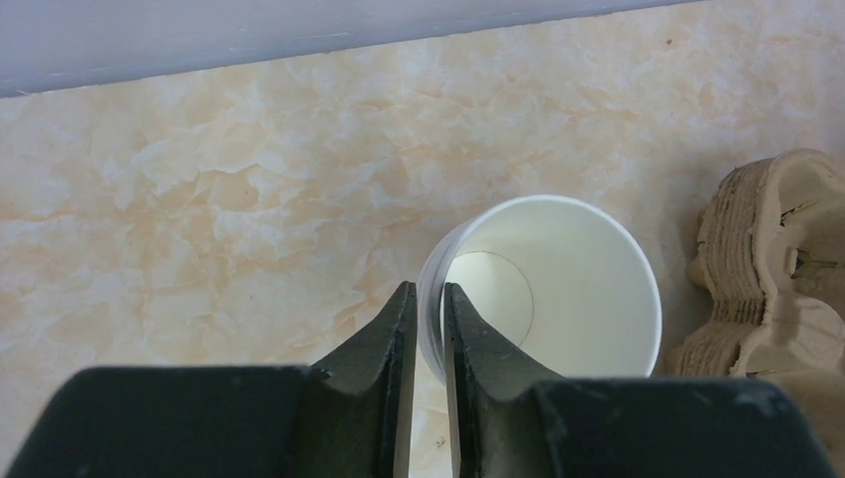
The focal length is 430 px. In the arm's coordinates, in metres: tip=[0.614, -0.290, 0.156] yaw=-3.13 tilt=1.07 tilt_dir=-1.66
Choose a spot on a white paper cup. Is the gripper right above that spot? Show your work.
White paper cup: pixel (578, 279)
Going straight down, the gripper lands at: (429, 294)
Gap right in the picture ≈ 0.071 m
Gap up in the picture ≈ 0.010 m
Picture right, in the arm's axes = (cos(yaw), sin(yaw)) = (cos(-3.13), sin(-3.13)) = (-1.000, -0.012)
Picture up, in the arm's axes = (-sin(yaw), cos(yaw)) = (0.012, -1.000)
Move = gap right × picture right + gap up × picture up = 0.071 × (-1.000, -0.012) + 0.010 × (0.012, -1.000) = (-0.071, -0.011) m
Goal = tip + move = (0.614, -0.290) + (-0.071, -0.011) = (0.543, -0.301) m
Distance to move = √((-0.071)² + (-0.011)²) = 0.072 m
Lined up (within 0.02 m)? 0.072 ≥ 0.02, so no
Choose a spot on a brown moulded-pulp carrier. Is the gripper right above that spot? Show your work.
Brown moulded-pulp carrier: pixel (747, 229)
Going straight down, the gripper lands at: (429, 294)
Gap right in the picture ≈ 0.198 m
Gap up in the picture ≈ 0.045 m
Picture right, in the arm's axes = (cos(yaw), sin(yaw)) = (cos(-3.13), sin(-3.13)) = (-1.000, -0.012)
Picture up, in the arm's axes = (-sin(yaw), cos(yaw)) = (0.012, -1.000)
Move = gap right × picture right + gap up × picture up = 0.198 × (-1.000, -0.012) + 0.045 × (0.012, -1.000) = (-0.197, -0.047) m
Goal = tip + move = (0.614, -0.290) + (-0.197, -0.047) = (0.417, -0.337) m
Distance to move = √((-0.197)² + (-0.047)²) = 0.203 m
Lined up (within 0.02 m)? 0.203 ≥ 0.02, so no
